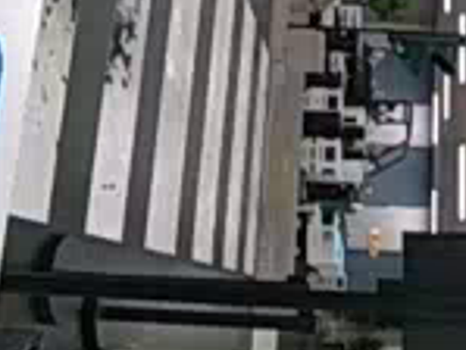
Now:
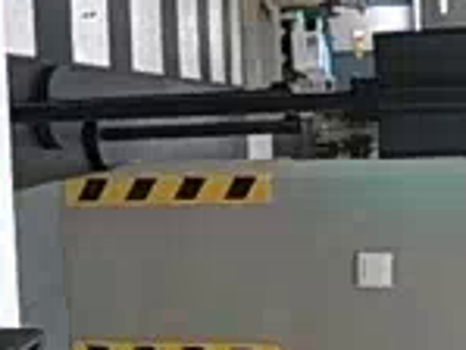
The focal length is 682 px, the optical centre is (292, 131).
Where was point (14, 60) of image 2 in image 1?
[19, 223]
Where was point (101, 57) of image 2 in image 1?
[114, 232]
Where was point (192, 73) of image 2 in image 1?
[204, 257]
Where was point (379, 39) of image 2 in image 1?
[410, 239]
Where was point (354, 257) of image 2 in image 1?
out of view
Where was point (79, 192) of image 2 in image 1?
out of view
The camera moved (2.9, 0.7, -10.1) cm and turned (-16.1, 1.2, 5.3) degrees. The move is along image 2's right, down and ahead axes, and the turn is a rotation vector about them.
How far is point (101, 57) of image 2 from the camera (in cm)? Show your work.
Match in image 1: (114, 232)
Lens distortion: small
With the camera's turn undone = (114, 232) rotated by (16.1, -1.2, -5.3) degrees = (101, 56)
Disparity in y = 56 - 57 = -1 px, too small to triangulate
Depth ≈ 306.0 cm
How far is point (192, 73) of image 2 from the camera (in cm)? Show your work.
Match in image 1: (204, 257)
Lens distortion: small
With the camera's turn undone = (204, 257) rotated by (16.1, -1.2, -5.3) degrees = (194, 72)
Disparity in x = 194 - 192 = 2 px, too small to triangulate
Depth ≈ 472.0 cm
